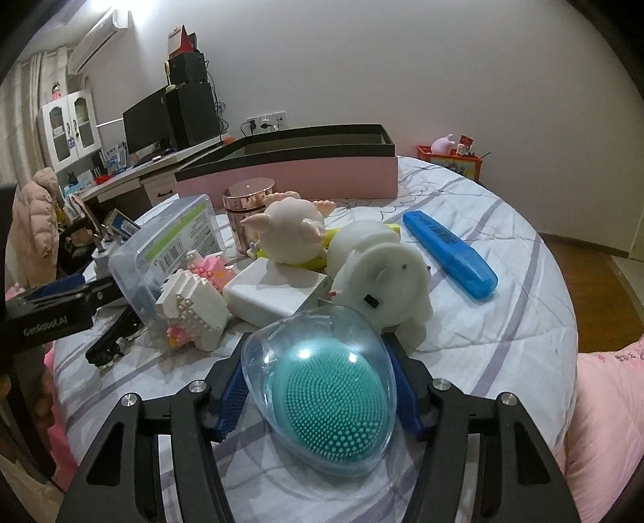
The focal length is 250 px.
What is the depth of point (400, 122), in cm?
110.9
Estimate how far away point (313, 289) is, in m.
0.13
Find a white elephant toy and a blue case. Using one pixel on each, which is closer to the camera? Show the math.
White elephant toy: pixel (387, 282), depth ≈ 9.8 cm
Blue case: pixel (451, 254), depth ≈ 14.1 cm
Depths: 9.8 < 14.1
Closer: white elephant toy
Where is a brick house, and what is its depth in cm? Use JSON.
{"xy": [193, 310], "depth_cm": 11.1}
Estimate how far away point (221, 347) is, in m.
0.12
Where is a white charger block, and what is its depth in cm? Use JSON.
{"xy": [274, 294], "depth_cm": 12.7}
